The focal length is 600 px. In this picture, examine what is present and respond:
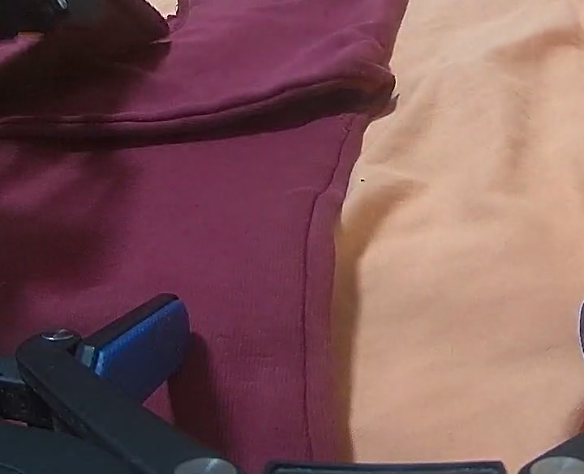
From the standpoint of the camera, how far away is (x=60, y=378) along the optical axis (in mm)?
83

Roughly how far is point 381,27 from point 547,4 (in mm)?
95

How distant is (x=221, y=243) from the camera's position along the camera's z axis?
19.0 cm

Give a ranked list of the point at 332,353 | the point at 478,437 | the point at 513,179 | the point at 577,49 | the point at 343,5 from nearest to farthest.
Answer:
the point at 478,437 < the point at 332,353 < the point at 513,179 < the point at 577,49 < the point at 343,5

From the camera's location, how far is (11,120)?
300 mm

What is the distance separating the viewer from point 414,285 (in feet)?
0.555

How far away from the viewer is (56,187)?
0.822 feet

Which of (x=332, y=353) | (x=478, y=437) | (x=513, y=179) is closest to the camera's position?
(x=478, y=437)

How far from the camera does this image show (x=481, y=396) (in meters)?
0.139

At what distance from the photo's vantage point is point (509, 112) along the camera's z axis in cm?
22.5

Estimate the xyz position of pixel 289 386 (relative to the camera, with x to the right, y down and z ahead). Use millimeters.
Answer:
(-1, 37, 146)

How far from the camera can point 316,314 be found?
0.522ft

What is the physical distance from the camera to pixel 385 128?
0.244 metres

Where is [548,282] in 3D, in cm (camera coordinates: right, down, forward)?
(7.1, 1.4, 15.8)

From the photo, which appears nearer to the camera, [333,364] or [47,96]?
[333,364]

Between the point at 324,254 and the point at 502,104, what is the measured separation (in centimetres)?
10.9

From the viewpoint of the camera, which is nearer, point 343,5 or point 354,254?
point 354,254

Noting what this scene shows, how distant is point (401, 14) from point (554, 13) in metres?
0.091

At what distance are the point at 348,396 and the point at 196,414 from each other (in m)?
0.038

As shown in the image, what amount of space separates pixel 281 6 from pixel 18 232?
229 millimetres

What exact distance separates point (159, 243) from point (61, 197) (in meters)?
0.071

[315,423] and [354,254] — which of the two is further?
[354,254]

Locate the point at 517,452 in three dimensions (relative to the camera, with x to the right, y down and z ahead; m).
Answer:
(0.049, 0.050, 0.125)
